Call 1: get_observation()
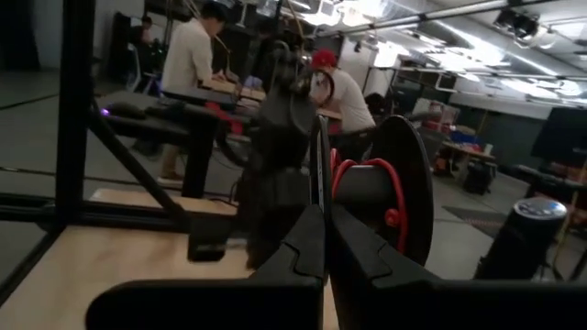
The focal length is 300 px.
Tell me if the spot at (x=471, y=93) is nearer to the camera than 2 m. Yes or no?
No
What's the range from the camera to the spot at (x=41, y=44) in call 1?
4.71 m
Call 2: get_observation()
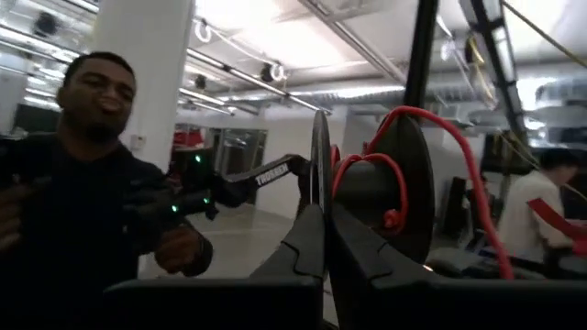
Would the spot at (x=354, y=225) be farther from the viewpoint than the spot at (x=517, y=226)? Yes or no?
No
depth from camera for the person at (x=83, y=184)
0.65 m
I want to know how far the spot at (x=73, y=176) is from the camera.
0.65 m
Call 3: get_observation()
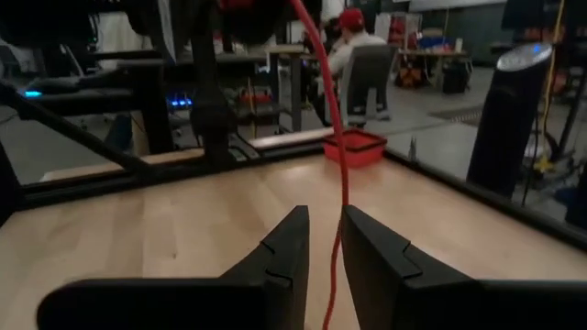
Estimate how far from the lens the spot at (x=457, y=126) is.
3.68 m
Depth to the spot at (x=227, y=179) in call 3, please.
0.60 m
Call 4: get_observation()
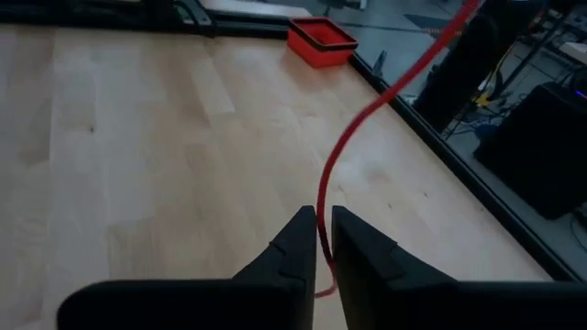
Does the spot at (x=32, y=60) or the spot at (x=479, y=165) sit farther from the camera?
The spot at (x=479, y=165)
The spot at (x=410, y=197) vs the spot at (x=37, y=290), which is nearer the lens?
The spot at (x=37, y=290)
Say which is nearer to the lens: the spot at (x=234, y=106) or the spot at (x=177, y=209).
The spot at (x=177, y=209)
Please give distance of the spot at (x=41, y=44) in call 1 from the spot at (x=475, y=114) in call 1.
7.46 m
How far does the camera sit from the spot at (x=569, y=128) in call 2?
3.96 m
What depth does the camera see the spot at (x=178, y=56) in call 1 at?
2.34 m
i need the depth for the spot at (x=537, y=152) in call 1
2.45 m
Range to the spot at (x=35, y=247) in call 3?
0.41 m
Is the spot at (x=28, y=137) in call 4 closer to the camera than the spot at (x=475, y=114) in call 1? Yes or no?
Yes
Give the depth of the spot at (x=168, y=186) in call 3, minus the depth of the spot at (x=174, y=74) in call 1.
-1.81 m
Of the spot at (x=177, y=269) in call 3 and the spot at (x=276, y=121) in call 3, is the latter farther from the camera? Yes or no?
Yes
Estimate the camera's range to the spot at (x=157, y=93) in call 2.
2.31 m
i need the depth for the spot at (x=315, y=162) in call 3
0.67 m
